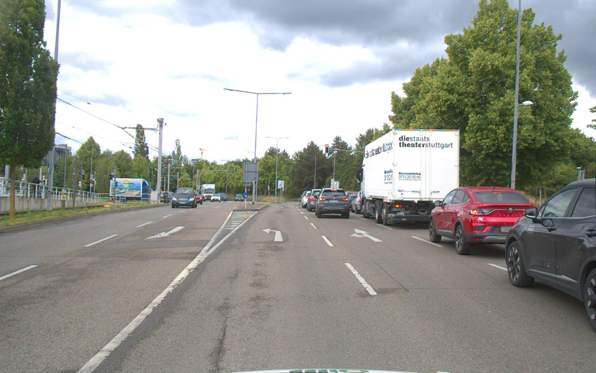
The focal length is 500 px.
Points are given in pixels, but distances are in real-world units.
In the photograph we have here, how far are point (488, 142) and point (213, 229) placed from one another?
1586 centimetres

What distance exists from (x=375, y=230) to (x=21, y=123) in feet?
44.7

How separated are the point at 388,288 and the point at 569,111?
2540cm

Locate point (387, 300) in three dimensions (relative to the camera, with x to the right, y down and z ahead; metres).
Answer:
(1.15, 1.51, 6.83)

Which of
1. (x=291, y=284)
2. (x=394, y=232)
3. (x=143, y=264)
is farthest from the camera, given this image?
(x=394, y=232)

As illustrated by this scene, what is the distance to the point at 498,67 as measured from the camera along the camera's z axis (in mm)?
27112

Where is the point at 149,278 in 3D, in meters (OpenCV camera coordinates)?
(-2.52, 1.49, 8.22)

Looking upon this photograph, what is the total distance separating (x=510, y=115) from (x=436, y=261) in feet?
60.3

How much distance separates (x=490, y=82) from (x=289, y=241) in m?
18.5

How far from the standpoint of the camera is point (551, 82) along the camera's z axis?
27.4 meters

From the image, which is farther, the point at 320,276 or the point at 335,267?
the point at 335,267

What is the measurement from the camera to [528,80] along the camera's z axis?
86.6 feet

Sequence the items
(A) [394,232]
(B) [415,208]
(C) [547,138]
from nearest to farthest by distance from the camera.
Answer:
1. (A) [394,232]
2. (B) [415,208]
3. (C) [547,138]

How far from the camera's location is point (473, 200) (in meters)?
11.7

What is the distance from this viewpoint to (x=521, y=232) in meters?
7.92

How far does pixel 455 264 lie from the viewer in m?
10.2

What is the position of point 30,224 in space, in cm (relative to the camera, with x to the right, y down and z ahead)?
(-943, 135, 1734)

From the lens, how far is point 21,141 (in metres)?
18.8

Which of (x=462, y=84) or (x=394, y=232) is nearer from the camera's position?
(x=394, y=232)

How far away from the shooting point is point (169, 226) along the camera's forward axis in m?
19.1

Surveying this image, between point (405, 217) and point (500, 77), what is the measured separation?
14.3 m

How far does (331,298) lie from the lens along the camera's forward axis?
7118 millimetres

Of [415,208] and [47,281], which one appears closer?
[47,281]
